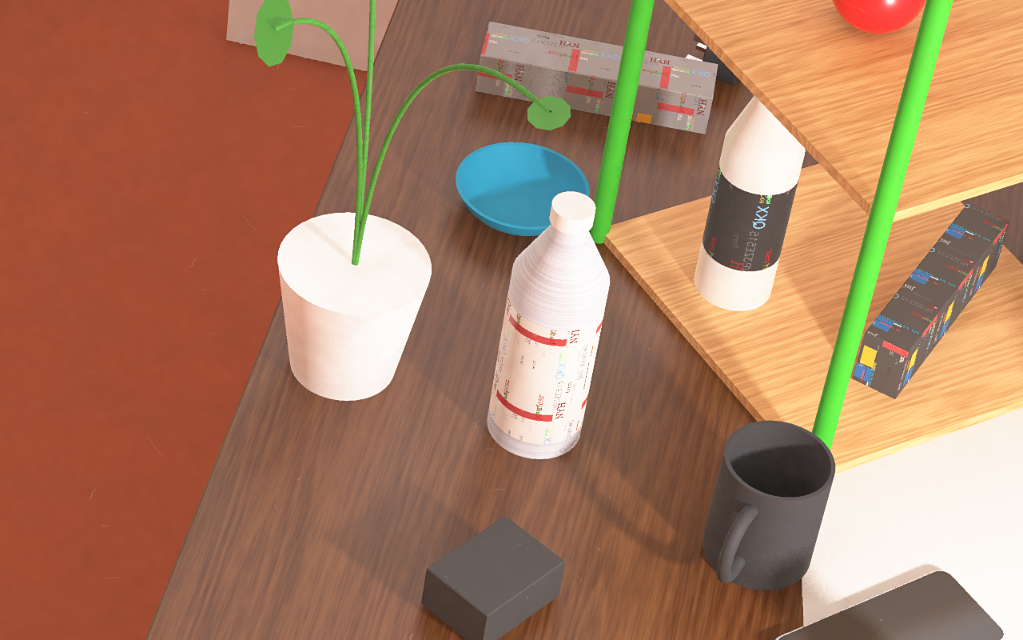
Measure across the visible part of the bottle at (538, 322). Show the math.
Physical size ~ 6.8 cm
Edge pixels: (504, 316), (600, 334)
Size in pixels = sqrt((600 - 504)**2 + (334 - 316)**2) = 98 px
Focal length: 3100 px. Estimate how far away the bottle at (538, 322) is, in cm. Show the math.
Distance = focal length * physical size / size in pixels = 3100 * 6.8 / 98 = 215.1 cm
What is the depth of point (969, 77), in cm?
219.2
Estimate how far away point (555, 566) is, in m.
2.090
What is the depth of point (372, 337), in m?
2.181
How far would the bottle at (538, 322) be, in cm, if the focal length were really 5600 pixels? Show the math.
Distance = focal length * physical size / size in pixels = 5600 * 6.8 / 98 = 388.6 cm
